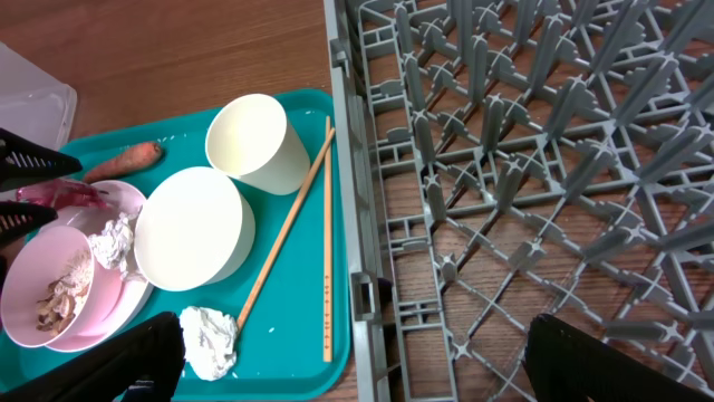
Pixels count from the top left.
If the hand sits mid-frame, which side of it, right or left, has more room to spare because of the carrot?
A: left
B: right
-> B: right
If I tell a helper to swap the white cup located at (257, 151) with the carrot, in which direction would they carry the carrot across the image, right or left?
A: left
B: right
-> B: right
